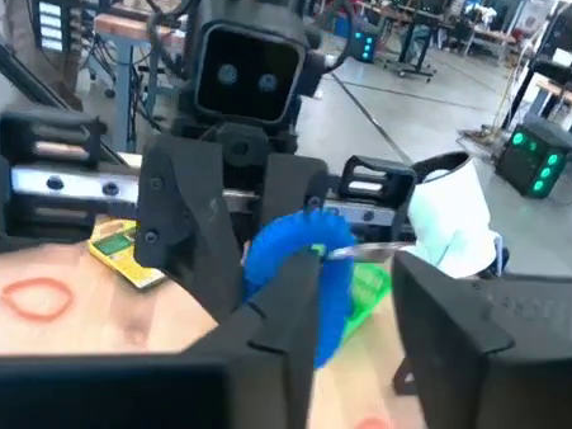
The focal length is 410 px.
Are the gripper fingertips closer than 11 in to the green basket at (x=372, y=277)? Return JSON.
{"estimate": false}
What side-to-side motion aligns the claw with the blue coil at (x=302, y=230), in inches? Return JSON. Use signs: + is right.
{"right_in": -0.7}
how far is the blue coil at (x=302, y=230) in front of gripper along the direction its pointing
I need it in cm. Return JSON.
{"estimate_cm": 2.1}
